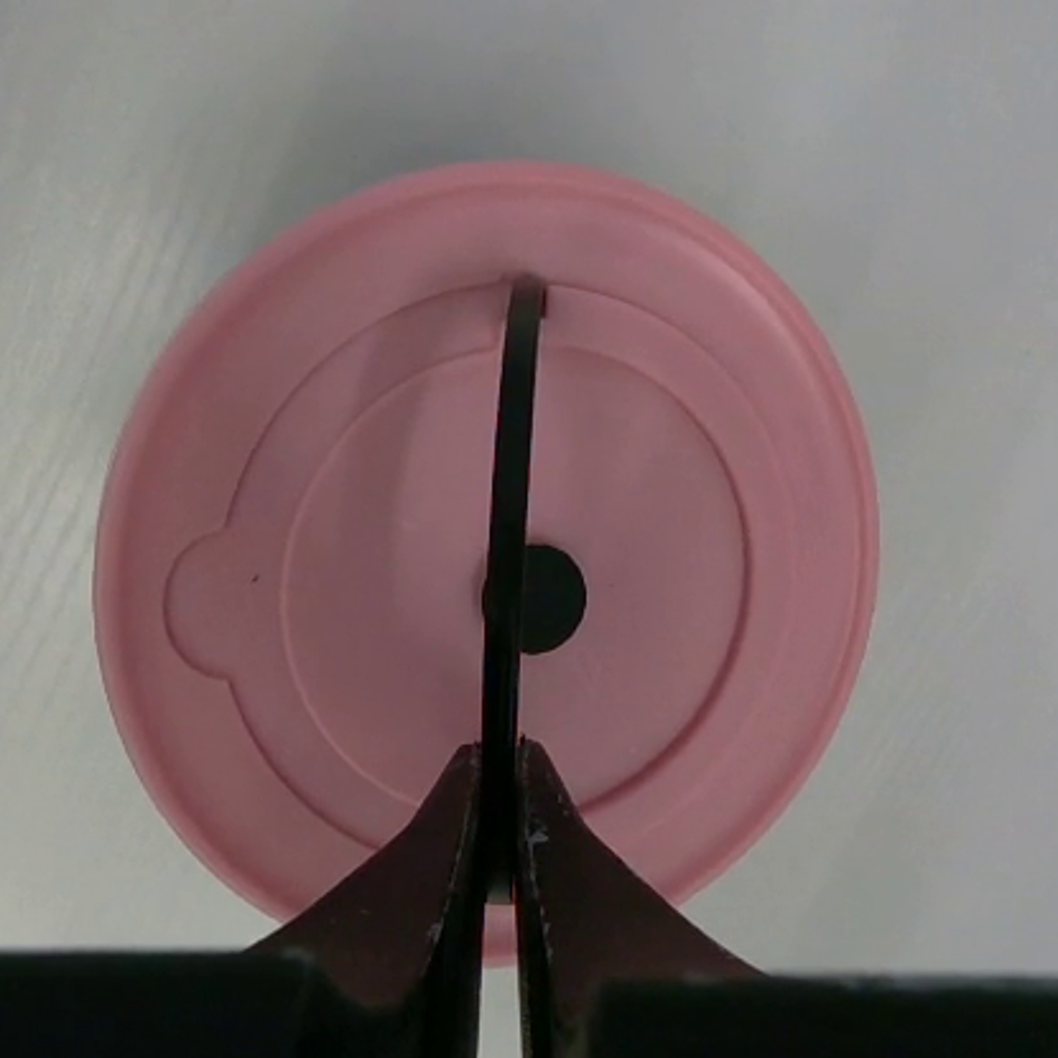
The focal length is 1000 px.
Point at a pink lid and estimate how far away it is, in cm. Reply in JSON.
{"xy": [689, 434], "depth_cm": 16.8}
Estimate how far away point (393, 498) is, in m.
0.17
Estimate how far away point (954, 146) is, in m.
0.23
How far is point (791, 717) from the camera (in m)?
0.18
